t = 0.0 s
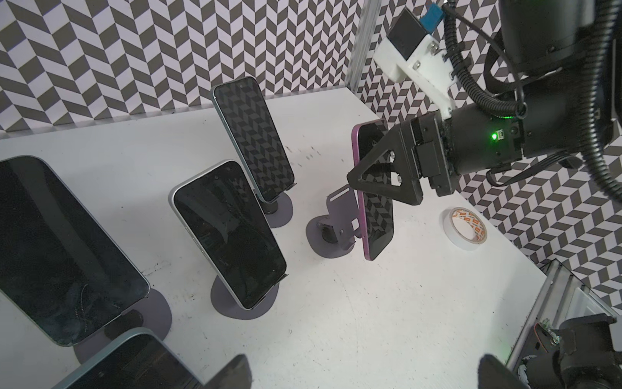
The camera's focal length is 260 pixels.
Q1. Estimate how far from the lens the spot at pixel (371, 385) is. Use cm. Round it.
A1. 30 centimetres

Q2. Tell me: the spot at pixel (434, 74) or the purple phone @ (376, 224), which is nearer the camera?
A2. The spot at pixel (434, 74)

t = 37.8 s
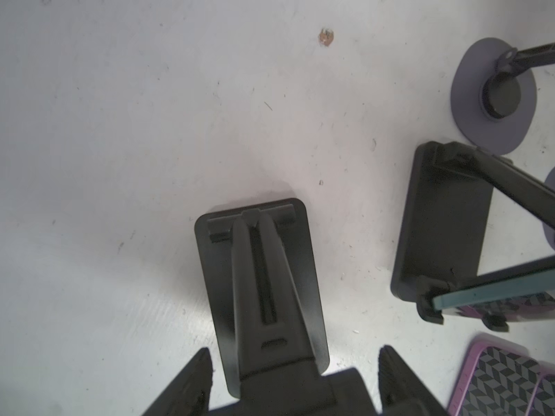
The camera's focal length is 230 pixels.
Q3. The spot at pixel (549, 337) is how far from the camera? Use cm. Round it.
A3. 20 centimetres

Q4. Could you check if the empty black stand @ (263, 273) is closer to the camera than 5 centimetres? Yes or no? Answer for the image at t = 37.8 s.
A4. No

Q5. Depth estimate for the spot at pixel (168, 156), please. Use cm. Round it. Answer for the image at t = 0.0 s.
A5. 50 centimetres

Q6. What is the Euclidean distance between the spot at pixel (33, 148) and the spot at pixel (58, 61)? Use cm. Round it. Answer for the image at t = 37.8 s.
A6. 5 centimetres

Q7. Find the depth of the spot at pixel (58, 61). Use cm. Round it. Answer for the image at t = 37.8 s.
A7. 15 centimetres

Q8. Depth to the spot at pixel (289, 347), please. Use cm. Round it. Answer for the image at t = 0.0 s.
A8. 32 centimetres

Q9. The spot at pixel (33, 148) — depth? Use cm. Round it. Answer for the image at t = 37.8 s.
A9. 14 centimetres

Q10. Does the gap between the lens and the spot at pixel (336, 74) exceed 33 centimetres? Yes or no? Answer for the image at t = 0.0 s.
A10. Yes

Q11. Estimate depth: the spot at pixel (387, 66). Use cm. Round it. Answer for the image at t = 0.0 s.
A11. 24 centimetres

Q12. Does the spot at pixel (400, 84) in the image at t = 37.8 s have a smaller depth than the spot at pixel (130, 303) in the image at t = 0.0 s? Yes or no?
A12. Yes

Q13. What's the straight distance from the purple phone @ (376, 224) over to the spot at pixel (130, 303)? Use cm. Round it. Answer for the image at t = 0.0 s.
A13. 26 centimetres

